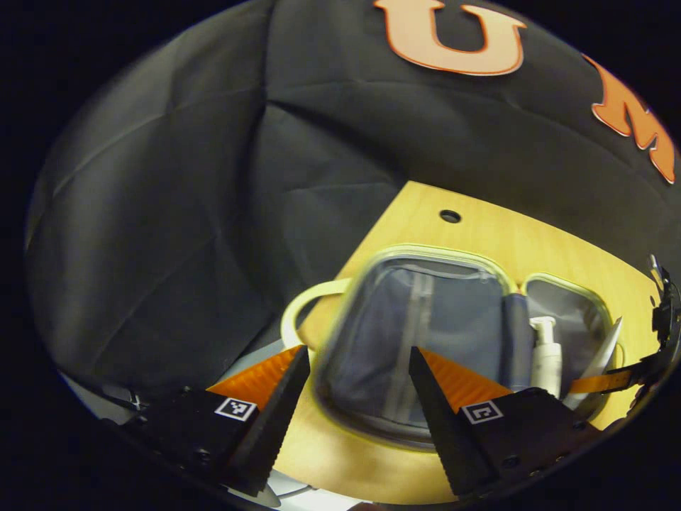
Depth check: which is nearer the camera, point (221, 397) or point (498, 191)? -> Point (221, 397)
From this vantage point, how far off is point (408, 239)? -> 42.0 centimetres
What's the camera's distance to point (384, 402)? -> 17.7 centimetres
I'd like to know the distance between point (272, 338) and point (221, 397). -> 93.6 centimetres
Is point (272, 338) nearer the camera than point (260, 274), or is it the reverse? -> Point (260, 274)
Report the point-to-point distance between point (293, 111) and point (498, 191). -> 59.7 centimetres
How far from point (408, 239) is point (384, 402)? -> 33.0 centimetres
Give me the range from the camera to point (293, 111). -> 47.7 centimetres
